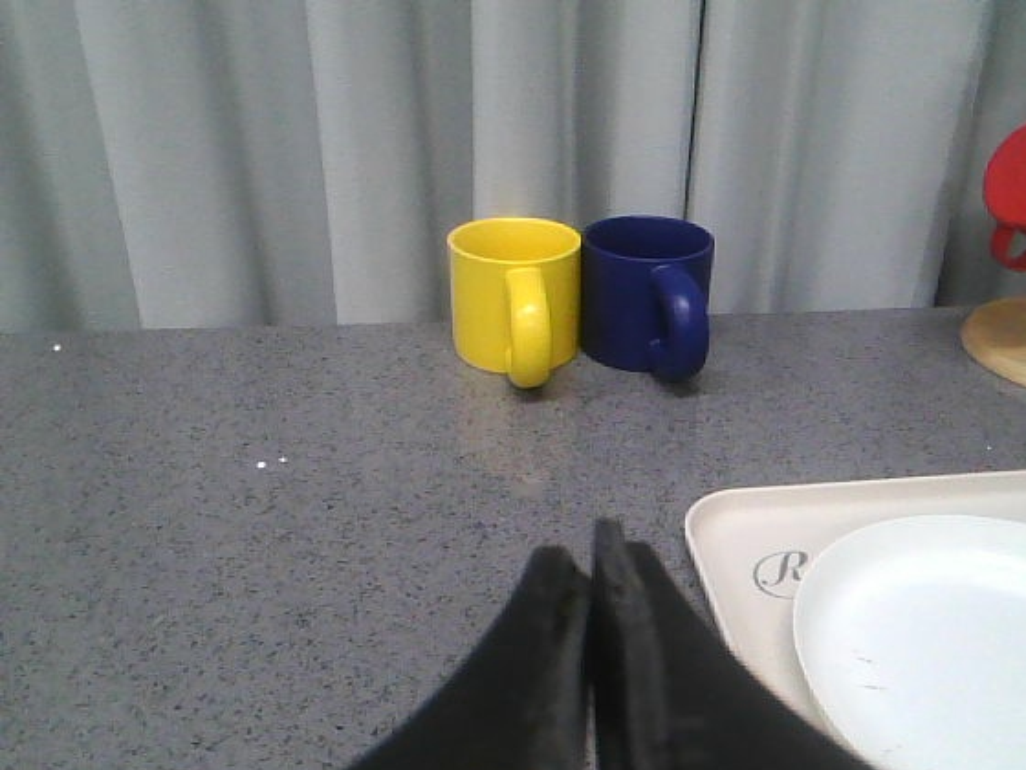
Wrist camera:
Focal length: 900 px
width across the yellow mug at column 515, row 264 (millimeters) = 84
